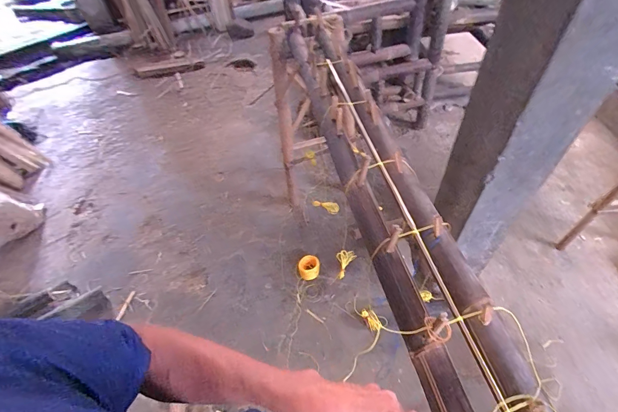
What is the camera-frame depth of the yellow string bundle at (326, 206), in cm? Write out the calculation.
Edges: (312, 205), (339, 207)
Real size across the view ~ 9.5 cm
Apparent size = sqrt((339 - 312)**2 + (207 - 205)**2) = 27 px
Focal length ~ 330 px
Distance = focal length * real size / apparent size = 330 * 9.5 / 27 = 116.1 cm
